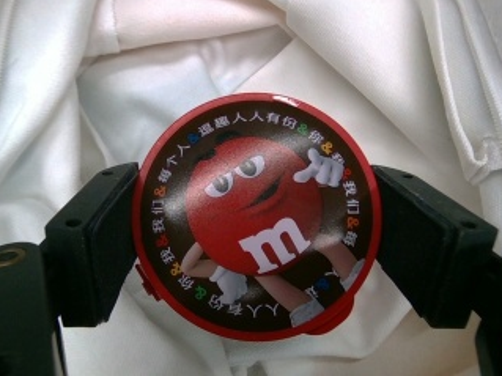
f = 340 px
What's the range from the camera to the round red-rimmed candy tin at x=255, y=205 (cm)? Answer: 7.8 centimetres or so.
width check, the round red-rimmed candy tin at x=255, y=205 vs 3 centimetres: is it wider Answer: yep
